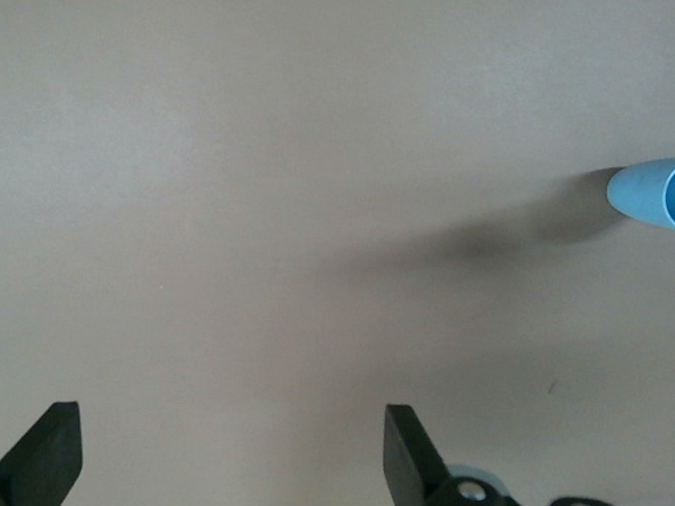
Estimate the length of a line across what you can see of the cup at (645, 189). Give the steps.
True size ≈ 6.5 cm
Edges: (645, 162), (645, 222)
Apparent size = 222 - 162 = 60 px
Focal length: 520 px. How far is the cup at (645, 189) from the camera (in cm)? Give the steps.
Depth = focal length * true size / apparent size = 520 * 6.5 / 60 = 56.3 cm
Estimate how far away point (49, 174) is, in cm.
60.0
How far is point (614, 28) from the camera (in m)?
0.575
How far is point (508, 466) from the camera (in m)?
0.653
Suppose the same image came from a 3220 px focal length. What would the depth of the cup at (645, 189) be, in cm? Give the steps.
Depth = focal length * true size / apparent size = 3220 * 6.5 / 60 = 348.8 cm
